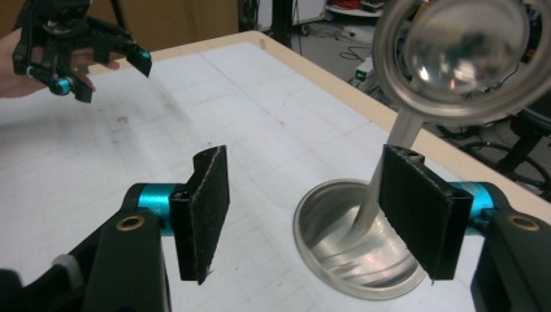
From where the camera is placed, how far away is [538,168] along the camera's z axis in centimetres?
111.3

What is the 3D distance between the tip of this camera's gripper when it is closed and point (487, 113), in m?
0.12

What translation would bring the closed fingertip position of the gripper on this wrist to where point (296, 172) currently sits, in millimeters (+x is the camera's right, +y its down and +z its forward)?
(20, 15, 260)

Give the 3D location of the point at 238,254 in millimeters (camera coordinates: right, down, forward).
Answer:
(-37, 100, 286)

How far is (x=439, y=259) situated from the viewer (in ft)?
0.23

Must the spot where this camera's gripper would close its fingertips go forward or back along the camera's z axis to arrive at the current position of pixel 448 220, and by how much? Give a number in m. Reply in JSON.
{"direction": "back", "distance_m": 0.046}

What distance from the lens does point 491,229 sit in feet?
0.20

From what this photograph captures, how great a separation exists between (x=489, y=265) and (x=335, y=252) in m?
0.23

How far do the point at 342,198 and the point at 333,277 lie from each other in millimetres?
96

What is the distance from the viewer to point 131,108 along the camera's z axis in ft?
1.54

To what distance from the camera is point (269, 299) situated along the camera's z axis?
254 mm

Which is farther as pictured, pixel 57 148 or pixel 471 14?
pixel 57 148

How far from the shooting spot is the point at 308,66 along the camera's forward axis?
61.5 cm

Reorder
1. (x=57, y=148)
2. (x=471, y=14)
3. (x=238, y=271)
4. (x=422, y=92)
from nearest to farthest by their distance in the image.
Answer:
(x=471, y=14)
(x=422, y=92)
(x=238, y=271)
(x=57, y=148)

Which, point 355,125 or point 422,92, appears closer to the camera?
point 422,92

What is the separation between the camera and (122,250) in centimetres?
5.6

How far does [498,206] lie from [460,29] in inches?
5.14

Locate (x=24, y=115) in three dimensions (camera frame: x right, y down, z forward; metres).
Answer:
(-0.405, -0.065, 0.452)

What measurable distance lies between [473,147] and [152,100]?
4.595 ft

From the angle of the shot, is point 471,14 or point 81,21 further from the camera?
point 81,21

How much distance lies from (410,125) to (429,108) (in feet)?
0.11

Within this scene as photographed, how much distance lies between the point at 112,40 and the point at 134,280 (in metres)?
0.40

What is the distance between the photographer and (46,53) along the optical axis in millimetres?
309

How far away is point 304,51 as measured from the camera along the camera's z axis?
2.29 m

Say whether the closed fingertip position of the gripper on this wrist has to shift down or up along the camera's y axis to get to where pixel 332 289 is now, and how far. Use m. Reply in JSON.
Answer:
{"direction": "down", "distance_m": 0.118}

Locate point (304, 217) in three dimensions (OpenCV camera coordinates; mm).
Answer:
(33, 70, 317)

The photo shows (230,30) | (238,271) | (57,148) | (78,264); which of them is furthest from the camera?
(230,30)
